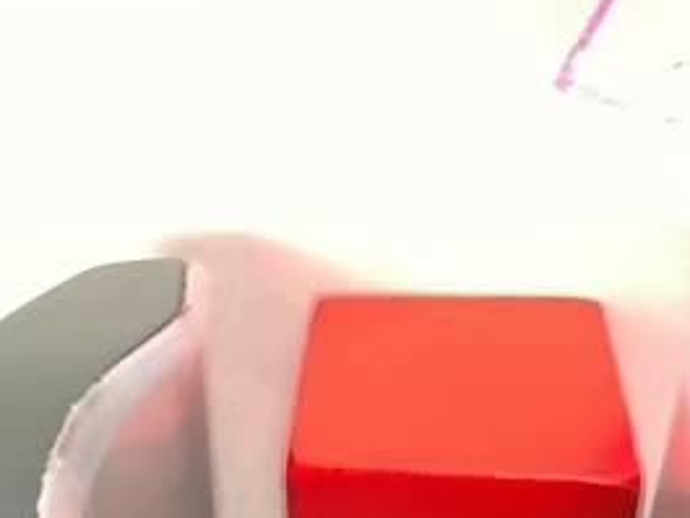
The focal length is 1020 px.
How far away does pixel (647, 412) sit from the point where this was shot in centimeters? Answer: Approximately 15.6 cm.
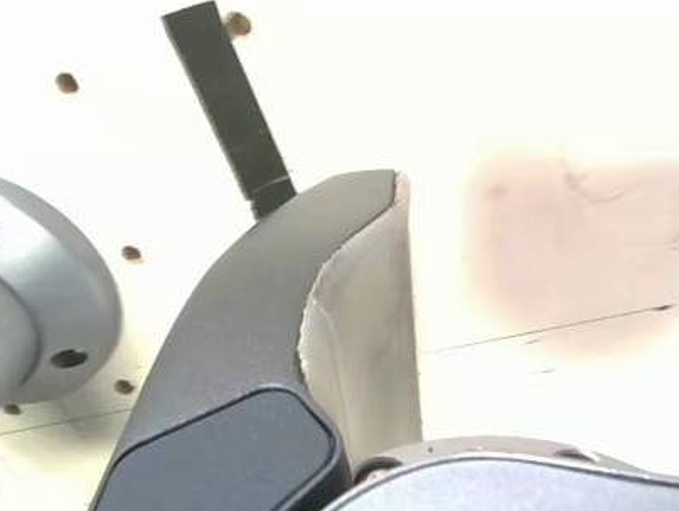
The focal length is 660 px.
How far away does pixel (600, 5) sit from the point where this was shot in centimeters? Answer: Approximately 18.9 cm.
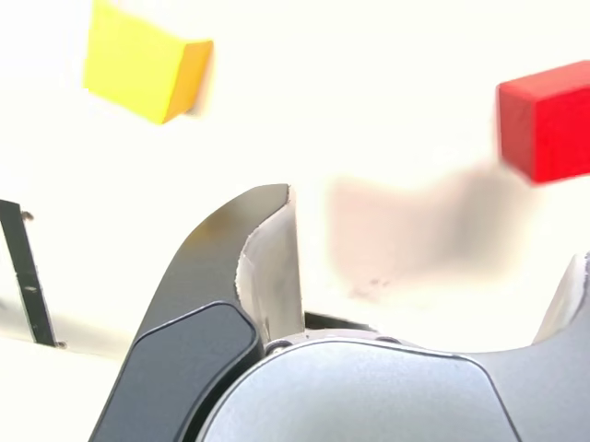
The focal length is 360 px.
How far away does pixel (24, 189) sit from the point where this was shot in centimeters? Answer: Approximately 24.2 cm.
